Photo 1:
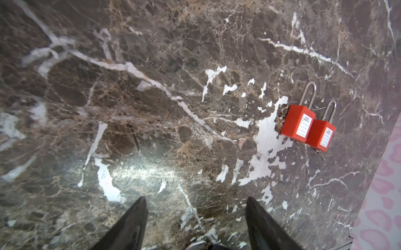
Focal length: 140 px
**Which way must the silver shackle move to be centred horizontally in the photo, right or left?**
left

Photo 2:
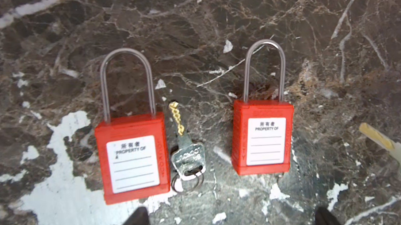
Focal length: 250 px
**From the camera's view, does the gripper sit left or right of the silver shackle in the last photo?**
right

